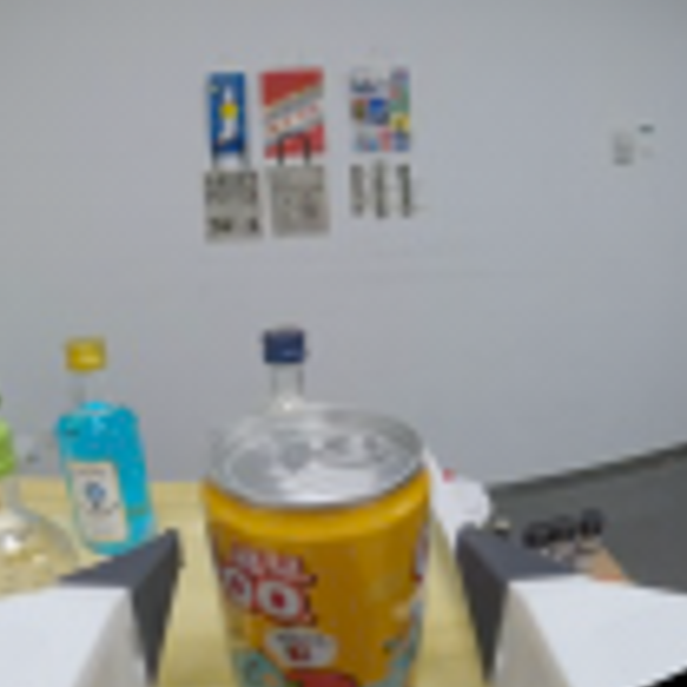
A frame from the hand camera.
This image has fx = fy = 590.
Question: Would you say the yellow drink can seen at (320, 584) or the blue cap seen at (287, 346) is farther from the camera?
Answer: Measured from the camera, the farther of the yellow drink can seen at (320, 584) and the blue cap seen at (287, 346) is the blue cap.

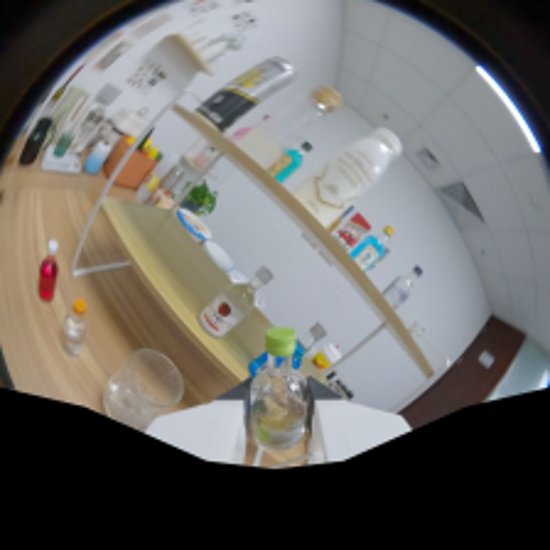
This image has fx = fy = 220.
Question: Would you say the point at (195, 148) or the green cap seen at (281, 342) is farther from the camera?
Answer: Measured from the camera, the farther of the point at (195, 148) and the green cap seen at (281, 342) is the point at (195, 148).

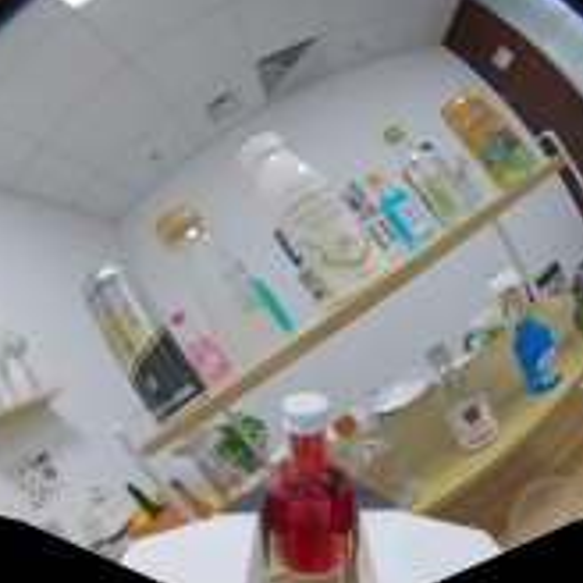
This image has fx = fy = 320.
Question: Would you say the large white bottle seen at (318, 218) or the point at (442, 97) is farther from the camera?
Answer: Measured from the camera, the farther of the large white bottle seen at (318, 218) and the point at (442, 97) is the point at (442, 97).

